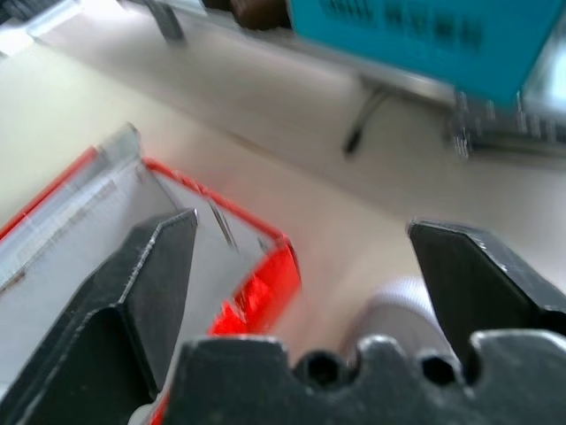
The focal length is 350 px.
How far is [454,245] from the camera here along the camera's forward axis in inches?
3.04

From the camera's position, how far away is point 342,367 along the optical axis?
0.058 metres

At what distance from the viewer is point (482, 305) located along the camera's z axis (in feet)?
0.223

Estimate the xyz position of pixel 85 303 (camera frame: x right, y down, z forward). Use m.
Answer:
(-0.032, 0.015, 0.057)

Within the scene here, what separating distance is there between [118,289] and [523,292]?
7.0 centimetres

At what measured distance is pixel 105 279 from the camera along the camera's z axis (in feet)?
0.202

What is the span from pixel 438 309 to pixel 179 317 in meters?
0.062

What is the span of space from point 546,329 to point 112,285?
0.074m

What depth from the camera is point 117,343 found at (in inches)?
2.32

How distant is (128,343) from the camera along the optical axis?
2.35 inches

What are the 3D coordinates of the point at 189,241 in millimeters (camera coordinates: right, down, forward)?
(-24, 8, 94)

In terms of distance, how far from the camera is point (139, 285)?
6.1 centimetres

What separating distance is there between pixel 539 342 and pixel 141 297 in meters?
0.065

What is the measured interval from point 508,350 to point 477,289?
18 mm

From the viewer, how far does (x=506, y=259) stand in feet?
0.218

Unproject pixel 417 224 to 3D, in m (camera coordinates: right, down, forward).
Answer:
(0.038, 0.003, 0.095)

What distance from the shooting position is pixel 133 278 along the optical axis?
0.061m
